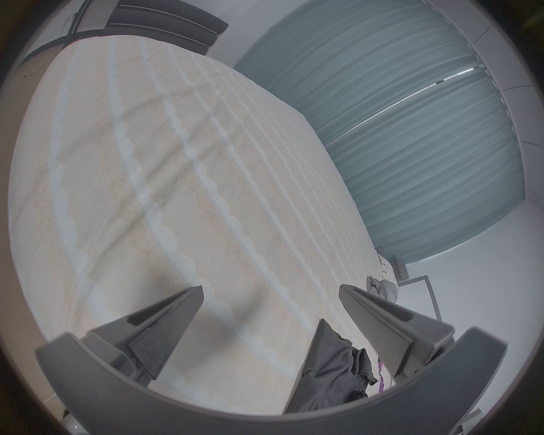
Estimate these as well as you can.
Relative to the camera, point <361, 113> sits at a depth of 41.9 inches.
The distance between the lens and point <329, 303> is 10.5 inches.
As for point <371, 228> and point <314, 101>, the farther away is point <371, 228>.
